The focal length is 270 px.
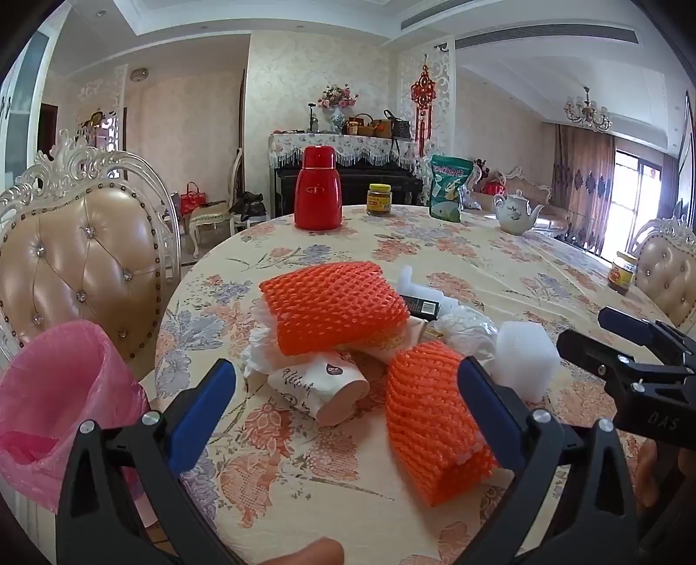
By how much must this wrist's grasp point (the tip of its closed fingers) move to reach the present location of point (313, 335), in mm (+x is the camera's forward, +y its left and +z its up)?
(81, 26, -5)

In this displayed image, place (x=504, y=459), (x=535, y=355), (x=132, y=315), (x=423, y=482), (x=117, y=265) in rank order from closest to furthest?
(x=504, y=459) → (x=423, y=482) → (x=535, y=355) → (x=117, y=265) → (x=132, y=315)

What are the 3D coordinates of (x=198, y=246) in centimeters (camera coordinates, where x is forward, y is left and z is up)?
(257.0, 160.2, 42.6)

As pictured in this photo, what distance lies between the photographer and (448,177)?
881 mm

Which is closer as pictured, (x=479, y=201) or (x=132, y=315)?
(x=132, y=315)

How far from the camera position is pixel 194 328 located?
0.311m

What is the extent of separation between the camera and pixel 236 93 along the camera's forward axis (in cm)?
291.3

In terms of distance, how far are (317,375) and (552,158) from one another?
6617 millimetres

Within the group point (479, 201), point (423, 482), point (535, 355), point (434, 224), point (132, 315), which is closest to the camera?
point (423, 482)

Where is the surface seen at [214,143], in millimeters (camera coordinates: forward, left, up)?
(3149, 1913, 2070)

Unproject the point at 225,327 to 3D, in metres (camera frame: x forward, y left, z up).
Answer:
(0.320, 0.157, -0.054)

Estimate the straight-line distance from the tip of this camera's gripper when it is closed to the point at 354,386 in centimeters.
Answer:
7.6

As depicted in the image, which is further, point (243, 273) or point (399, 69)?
point (399, 69)

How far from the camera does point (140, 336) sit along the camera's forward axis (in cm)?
47.1

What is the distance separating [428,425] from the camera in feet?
0.471

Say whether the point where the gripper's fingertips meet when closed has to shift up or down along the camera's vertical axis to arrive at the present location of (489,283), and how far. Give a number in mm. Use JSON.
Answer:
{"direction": "up", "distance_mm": 40}

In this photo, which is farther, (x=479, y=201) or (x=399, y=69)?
(x=479, y=201)

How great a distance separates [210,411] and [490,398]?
101mm

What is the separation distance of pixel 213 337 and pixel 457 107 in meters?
4.269

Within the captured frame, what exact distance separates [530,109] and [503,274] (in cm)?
554.4

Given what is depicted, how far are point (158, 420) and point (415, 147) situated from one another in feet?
10.255

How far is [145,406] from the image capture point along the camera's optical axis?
0.767 feet

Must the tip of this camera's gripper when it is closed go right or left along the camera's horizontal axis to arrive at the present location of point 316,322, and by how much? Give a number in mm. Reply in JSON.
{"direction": "left", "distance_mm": 23}

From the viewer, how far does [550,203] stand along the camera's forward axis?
13.988 feet

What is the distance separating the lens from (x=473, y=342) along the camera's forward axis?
226 mm

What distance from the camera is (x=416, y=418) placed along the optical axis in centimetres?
15.6

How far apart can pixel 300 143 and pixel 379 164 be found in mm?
870
